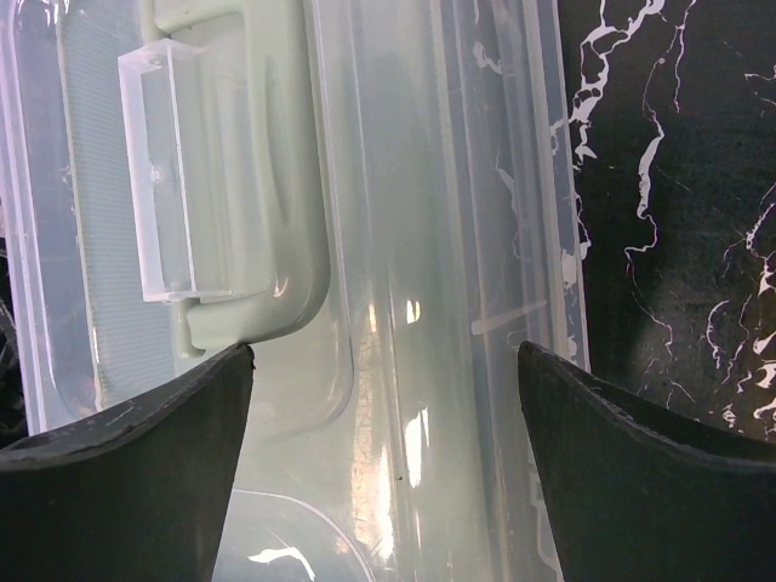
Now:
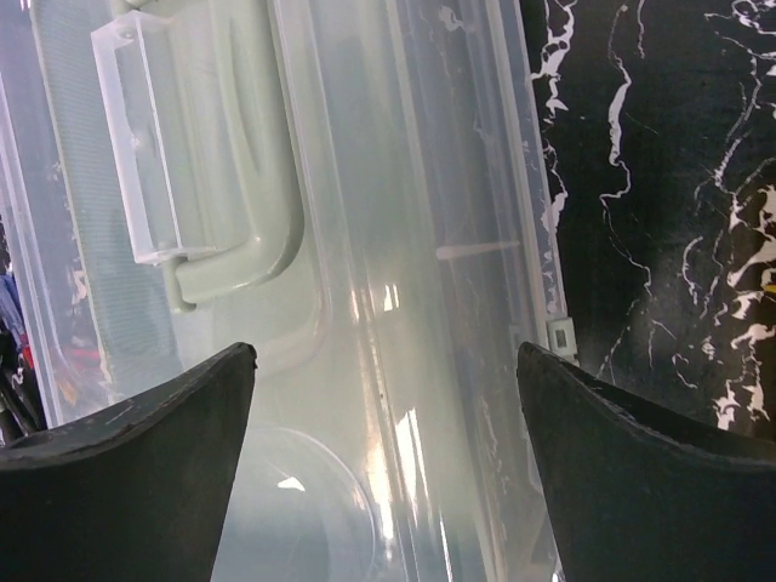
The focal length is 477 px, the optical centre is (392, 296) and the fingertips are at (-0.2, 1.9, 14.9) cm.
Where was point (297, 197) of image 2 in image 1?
[324, 249]
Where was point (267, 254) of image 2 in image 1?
[286, 306]
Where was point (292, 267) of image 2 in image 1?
[312, 324]
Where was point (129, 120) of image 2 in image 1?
[150, 151]
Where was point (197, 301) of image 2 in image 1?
[206, 347]
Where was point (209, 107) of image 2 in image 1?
[237, 144]
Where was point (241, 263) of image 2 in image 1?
[258, 313]
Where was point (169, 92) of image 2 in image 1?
[195, 125]
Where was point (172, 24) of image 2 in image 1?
[204, 54]
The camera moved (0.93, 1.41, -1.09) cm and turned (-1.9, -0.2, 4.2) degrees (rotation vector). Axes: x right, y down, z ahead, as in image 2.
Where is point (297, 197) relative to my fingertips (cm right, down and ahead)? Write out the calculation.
In image 1: (324, 249)
Lens distortion: small
Without the rotation = (324, 249) rotated by (1.9, 0.2, -4.2) degrees = (322, 238)
Parallax in y = 238 - 197 = 41 px
Pixels from centre = 238 - 296 = -58 px
Depth = (focal length * move down - pixels from centre * move ahead) / parallax = (477 * 1.41 - (-58) * (-1.09)) / 41 = (672.57 - 63.22) / 41 = 609.35 / 41 = 14.9 cm
Right of the camera = (x - centre x) * depth / focal length = (297 - 392) * 14.9 / 477 = -3.0 cm
Down from the camera = (y - centre y) * depth / focal length = (197 - 296) * 14.9 / 477 = -3.1 cm
From the fingertips = (right, down, depth) - fingertips = (-3.0, -3.1, 14.9) - (-0.2, 1.9, 14.9) = (-2.8, -5.0, 0.0) cm
If I closed now, would that point be between the fingertips? no
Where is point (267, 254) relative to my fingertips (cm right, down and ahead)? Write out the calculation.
In image 1: (286, 306)
Lens distortion: small
Without the rotation = (286, 306) rotated by (1.9, 0.2, -4.2) degrees = (288, 298)
Parallax in y = 298 - 254 = 44 px
Pixels from centre = 298 - 296 = 2 px
Depth = (focal length * move down - pixels from centre * move ahead) / parallax = (477 * 1.41 - 2 * (-1.09)) / 44 = (672.57 - (-2.18)) / 44 = 674.75 / 44 = 15.3 cm
Right of the camera = (x - centre x) * depth / focal length = (267 - 392) * 15.3 / 477 = -4.0 cm
Down from the camera = (y - centre y) * depth / focal length = (254 - 296) * 15.3 / 477 = -1.3 cm
From the fingertips = (right, down, depth) - fingertips = (-4.0, -1.3, 15.3) - (-0.2, 1.9, 14.9) = (-3.8, -3.2, 0.4) cm
If I closed now, would that point be between the fingertips? no
